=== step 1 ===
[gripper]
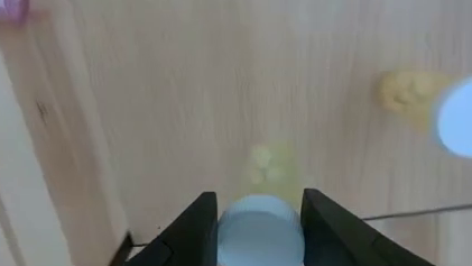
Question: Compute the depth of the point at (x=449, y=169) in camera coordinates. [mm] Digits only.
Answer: 191

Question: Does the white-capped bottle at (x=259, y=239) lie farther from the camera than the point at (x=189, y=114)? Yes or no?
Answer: no

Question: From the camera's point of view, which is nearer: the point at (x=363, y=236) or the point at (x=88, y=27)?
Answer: point at (x=363, y=236)

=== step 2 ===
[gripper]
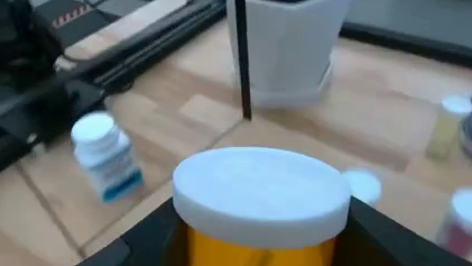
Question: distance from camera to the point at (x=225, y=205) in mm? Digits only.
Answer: 85

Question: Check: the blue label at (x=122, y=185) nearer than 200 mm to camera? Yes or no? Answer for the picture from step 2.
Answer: no

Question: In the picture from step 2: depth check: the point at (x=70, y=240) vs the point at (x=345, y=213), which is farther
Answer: point at (x=70, y=240)

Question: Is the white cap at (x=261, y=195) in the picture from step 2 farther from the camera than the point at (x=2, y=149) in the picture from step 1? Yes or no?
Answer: no

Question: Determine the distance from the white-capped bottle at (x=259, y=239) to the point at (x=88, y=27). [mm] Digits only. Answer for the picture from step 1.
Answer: 139

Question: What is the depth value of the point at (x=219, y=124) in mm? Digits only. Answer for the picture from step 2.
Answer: 453

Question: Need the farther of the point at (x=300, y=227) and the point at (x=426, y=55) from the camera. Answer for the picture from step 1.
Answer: point at (x=426, y=55)

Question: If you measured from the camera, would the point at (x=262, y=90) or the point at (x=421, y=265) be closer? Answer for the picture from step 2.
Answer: point at (x=421, y=265)

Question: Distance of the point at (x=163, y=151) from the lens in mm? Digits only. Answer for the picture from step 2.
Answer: 421

